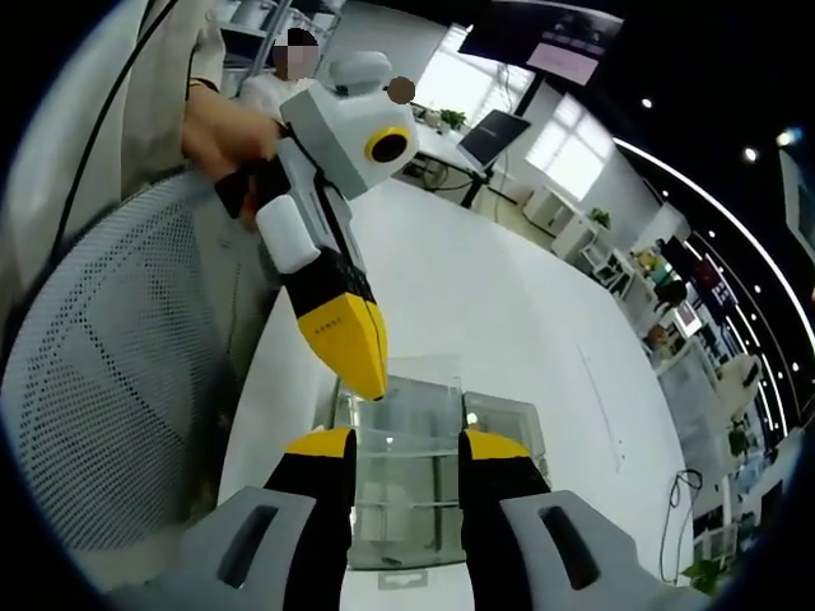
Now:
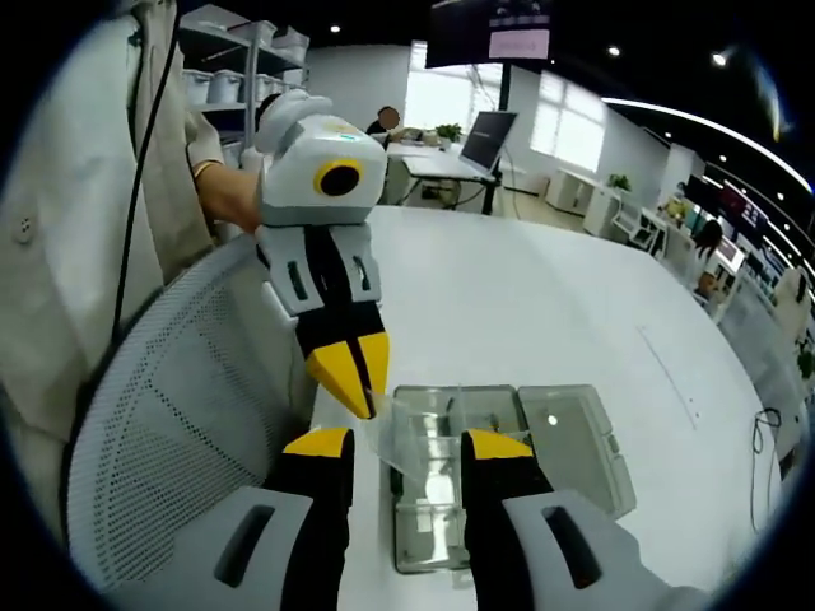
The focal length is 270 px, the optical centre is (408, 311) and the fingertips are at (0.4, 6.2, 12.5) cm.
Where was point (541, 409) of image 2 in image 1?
[482, 417]
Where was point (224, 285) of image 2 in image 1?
[185, 213]
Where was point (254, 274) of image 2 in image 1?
[216, 209]
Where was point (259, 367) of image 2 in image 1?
[201, 313]
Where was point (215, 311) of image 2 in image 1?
[168, 240]
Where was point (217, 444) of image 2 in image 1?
[142, 397]
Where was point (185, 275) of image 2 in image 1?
[146, 192]
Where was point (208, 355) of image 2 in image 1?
[148, 291]
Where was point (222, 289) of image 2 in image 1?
[181, 217]
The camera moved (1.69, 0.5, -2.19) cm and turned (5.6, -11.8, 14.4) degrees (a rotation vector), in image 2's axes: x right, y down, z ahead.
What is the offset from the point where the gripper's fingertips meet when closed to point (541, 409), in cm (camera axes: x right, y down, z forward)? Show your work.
In image 1: (482, 417)
Lens distortion: too large to triangulate
Depth by eye ≈ 23.9 cm
Right of the camera ≈ 13.6 cm
Down from the camera ≈ 10.0 cm
From the fingertips = (right, down, depth) - fingertips = (13.6, 10.0, 23.9) - (0.4, 6.2, 12.5) = (13.2, 3.8, 11.4) cm
Would closing now pinch that exact spot? no
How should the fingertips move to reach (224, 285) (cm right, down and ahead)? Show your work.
In image 1: (185, 213)
Lens distortion: too large to triangulate
Depth by eye ≈ 21.1 cm
Right of the camera ≈ -17.4 cm
Down from the camera ≈ -2.4 cm
From the fingertips = (right, down, depth) - fingertips = (-17.4, -2.4, 21.1) - (0.4, 6.2, 12.5) = (-17.8, -8.6, 8.6) cm
Would closing now pinch that exact spot? no
